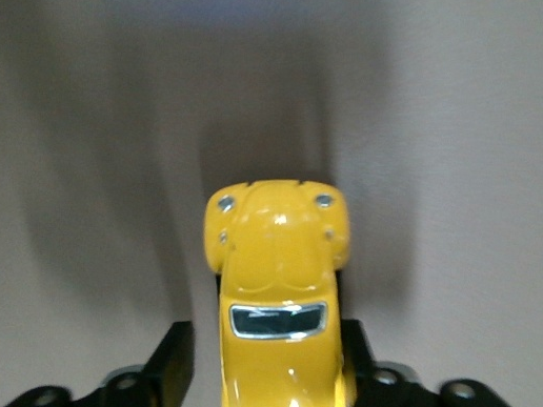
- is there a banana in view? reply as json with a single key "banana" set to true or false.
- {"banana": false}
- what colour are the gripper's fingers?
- the gripper's fingers are black.
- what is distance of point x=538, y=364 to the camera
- 16.1 cm
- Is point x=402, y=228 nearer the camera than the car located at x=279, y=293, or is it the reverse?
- the car located at x=279, y=293
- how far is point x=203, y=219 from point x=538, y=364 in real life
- 14.6 cm
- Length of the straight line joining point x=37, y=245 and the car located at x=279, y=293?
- 9.7 cm
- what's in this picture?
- a shiny yellow toy car sits between the black fingers of a gripper, against a plain greyish surface with soft shadows.
